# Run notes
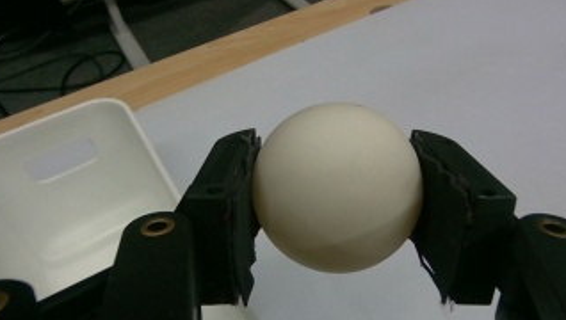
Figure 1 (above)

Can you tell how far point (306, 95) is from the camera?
It's 38.1 cm away.

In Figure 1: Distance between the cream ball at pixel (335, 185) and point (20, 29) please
Roughly 209.4 cm in a straight line.

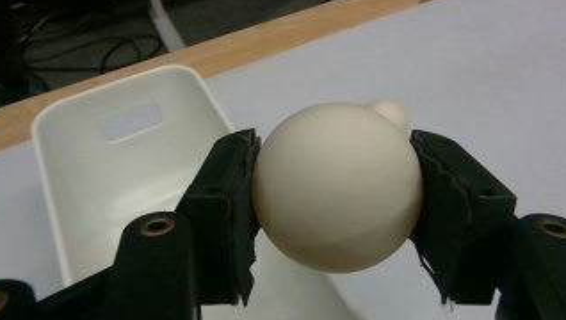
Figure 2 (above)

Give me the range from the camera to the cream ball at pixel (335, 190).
The cream ball at pixel (335, 190) sits about 8.0 cm away.

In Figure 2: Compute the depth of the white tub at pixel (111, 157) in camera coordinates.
About 27.1 cm from the camera.

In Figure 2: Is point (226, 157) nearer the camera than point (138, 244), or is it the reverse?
Point (138, 244) sits closer.

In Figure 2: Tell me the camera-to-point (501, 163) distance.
Its depth is about 30.3 cm.

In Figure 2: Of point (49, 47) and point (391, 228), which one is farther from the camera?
point (49, 47)

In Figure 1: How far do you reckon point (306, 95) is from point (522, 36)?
~26.9 cm

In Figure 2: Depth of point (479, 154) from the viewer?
Point (479, 154) sits about 31.2 cm away.

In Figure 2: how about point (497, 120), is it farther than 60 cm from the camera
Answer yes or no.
no

